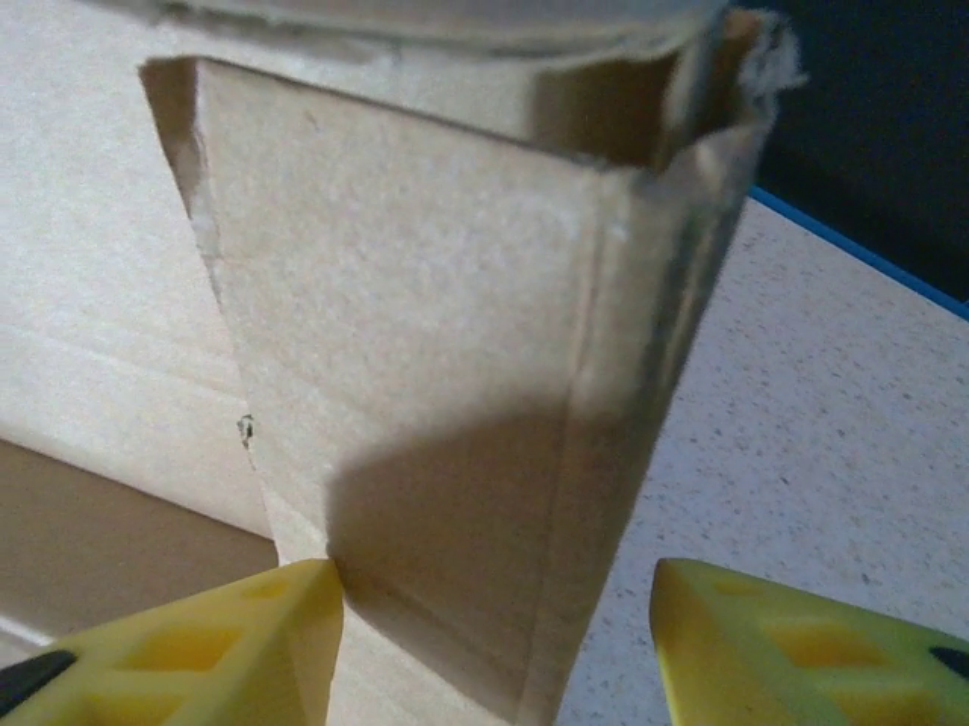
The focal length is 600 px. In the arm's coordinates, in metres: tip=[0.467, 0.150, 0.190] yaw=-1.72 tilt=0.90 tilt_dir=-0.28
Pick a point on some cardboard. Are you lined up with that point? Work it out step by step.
Cardboard: pixel (462, 306)
Going straight down, the gripper lands at: (495, 589)
Error right in the image ≈ -0.011 m
Error up in the image ≈ 0.023 m
Image right, in the arm's axes = (cos(yaw), sin(yaw)) = (cos(-1.72), sin(-1.72)) = (-0.149, -0.989)
Image up, in the arm's axes = (-sin(yaw), cos(yaw)) = (0.989, -0.149)
Move = error right × image right + error up × image up = -0.011 × (-0.149, -0.989) + 0.023 × (0.989, -0.149) = (0.024, 0.007) m
Target = tip + move = (0.467, 0.150) + (0.024, 0.007) = (0.491, 0.157) m
Distance to move = √(0.024² + 0.007²) = 0.025 m
Lined up (within 0.02 m)? 0.025 ≥ 0.02, so no
